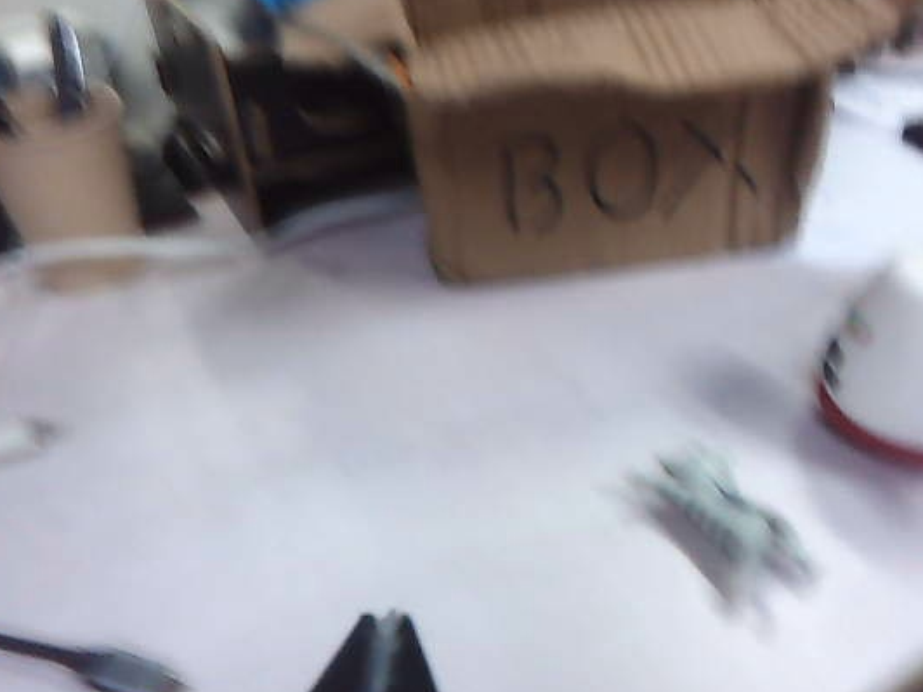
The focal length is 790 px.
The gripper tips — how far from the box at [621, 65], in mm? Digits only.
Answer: 236
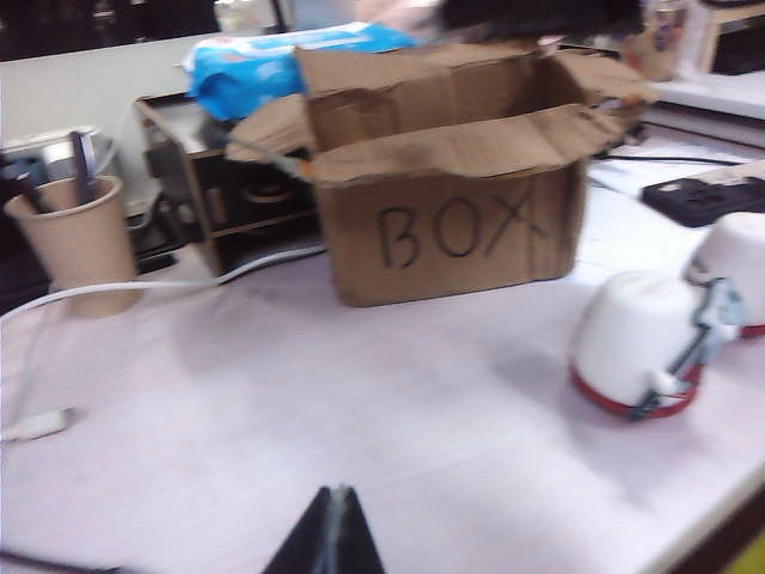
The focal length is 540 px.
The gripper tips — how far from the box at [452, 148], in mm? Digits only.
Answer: 246
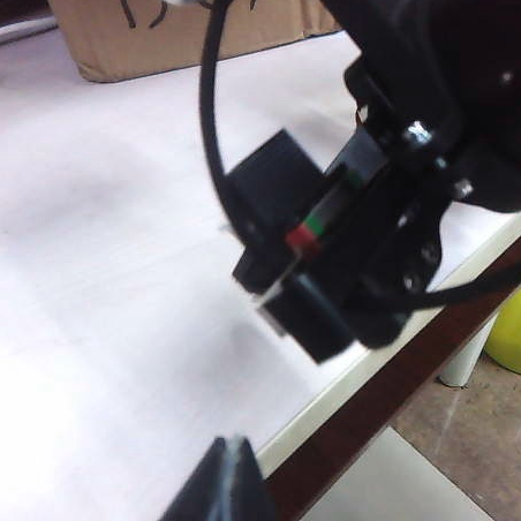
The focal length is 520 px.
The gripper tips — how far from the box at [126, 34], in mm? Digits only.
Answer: 287
